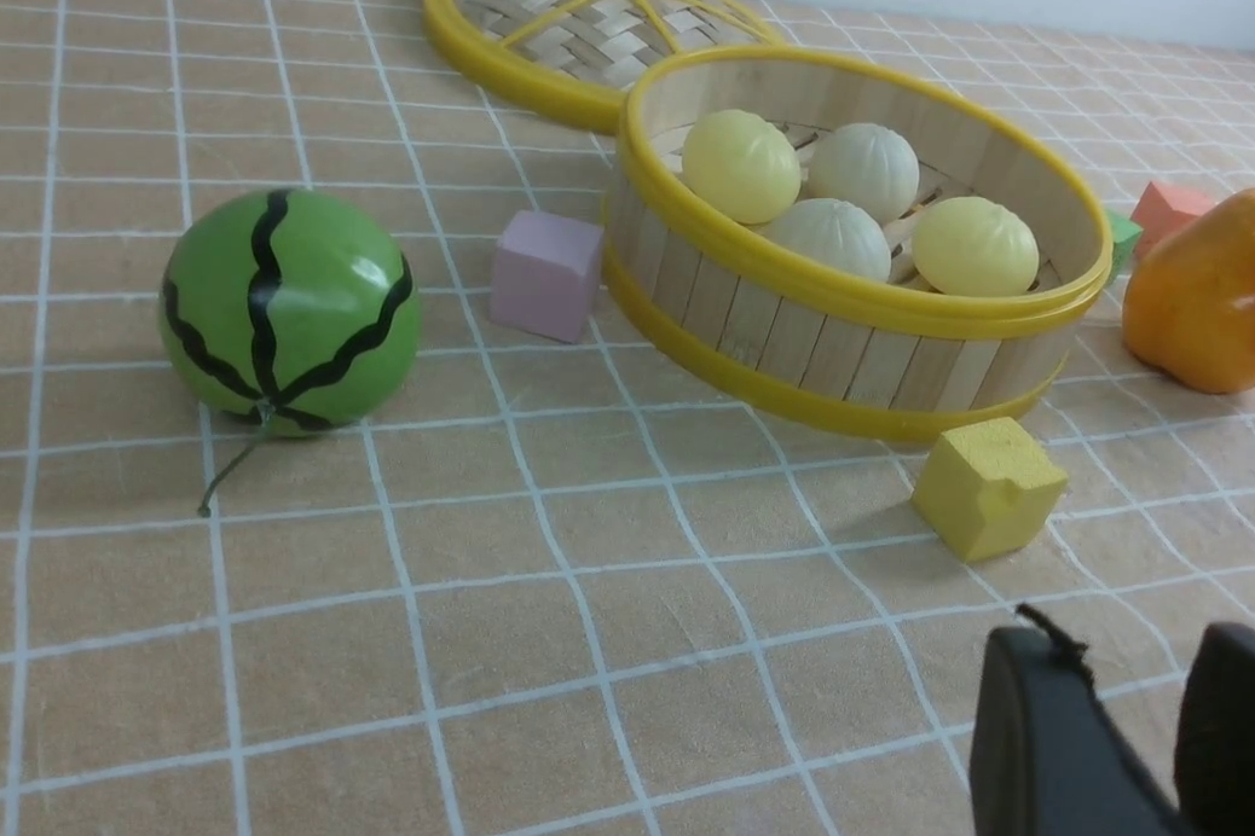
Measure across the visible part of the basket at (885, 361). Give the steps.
True size ~ 19.5 cm
Edges: (616, 169), (1077, 323)
Size in pixels = sqrt((1077 - 616)**2 + (323 - 169)**2) = 486 px
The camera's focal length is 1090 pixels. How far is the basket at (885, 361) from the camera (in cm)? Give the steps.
Distance = focal length * true size / size in pixels = 1090 * 19.5 / 486 = 43.7 cm
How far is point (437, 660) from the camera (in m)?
0.308
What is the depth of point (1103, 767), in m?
0.090
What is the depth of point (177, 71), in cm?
51.8
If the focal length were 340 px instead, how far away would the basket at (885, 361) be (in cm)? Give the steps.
Distance = focal length * true size / size in pixels = 340 * 19.5 / 486 = 13.6 cm
